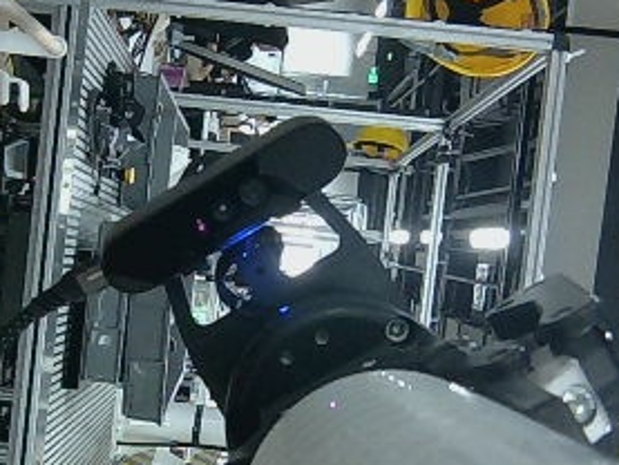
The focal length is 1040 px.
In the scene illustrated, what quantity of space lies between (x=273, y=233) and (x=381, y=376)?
0.111m

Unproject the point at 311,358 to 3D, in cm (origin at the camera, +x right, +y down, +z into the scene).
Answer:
(0.1, 3.8, 31.0)

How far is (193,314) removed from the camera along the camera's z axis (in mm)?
343

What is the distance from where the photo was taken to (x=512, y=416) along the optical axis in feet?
0.597

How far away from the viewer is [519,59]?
2.313 metres

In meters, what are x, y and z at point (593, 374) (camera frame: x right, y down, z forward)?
(0.064, 0.032, 0.241)

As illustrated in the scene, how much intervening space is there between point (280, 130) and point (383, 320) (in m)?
0.069

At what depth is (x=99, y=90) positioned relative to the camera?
2224 millimetres

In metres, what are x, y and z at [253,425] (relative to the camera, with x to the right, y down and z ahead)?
(-0.017, 0.058, 0.309)

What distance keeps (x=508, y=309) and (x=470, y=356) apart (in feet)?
0.063

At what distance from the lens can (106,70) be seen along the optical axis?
227.7 centimetres

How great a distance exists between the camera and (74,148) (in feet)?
6.710

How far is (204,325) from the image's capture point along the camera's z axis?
34.9 cm

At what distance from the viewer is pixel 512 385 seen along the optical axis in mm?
254

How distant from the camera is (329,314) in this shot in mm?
311
